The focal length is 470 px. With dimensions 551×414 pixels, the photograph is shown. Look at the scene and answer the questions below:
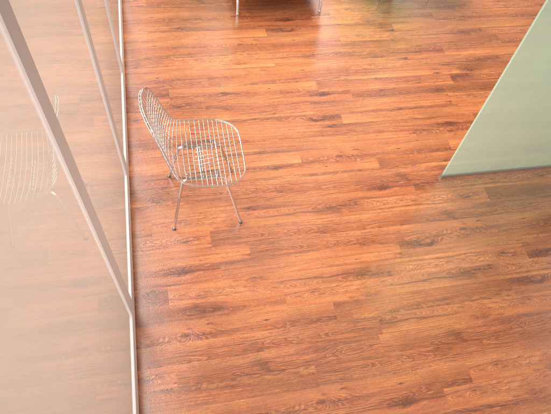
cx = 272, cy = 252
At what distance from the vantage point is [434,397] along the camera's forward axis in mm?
2717

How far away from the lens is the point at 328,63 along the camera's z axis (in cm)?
413

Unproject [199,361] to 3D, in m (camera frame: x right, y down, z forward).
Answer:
(-0.42, 0.62, 2.71)

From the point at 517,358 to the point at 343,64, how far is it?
8.97 ft

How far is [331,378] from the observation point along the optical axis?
107 inches

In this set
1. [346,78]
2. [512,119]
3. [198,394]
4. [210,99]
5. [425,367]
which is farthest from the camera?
[346,78]

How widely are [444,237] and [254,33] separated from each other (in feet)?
8.18

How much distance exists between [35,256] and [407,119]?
3332 millimetres

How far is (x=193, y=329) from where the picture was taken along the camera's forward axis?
9.20ft

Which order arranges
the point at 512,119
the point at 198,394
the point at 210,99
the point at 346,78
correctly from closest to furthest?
the point at 198,394
the point at 512,119
the point at 210,99
the point at 346,78

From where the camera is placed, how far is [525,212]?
3458 mm

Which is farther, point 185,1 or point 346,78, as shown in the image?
point 185,1

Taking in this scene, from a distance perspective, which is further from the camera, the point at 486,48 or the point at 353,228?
the point at 486,48

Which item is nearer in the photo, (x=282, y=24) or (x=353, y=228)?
(x=353, y=228)

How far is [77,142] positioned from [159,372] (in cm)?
138

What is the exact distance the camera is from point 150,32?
163 inches

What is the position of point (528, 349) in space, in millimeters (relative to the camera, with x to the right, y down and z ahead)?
(1574, 590, 2913)

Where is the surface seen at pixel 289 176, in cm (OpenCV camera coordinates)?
(13, -56, 345)

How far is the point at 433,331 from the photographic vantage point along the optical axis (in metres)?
2.92

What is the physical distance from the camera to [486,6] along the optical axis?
477 cm

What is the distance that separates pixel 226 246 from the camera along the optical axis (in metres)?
3.11

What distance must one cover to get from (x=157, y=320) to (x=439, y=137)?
2584 mm

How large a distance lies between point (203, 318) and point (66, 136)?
1451 millimetres
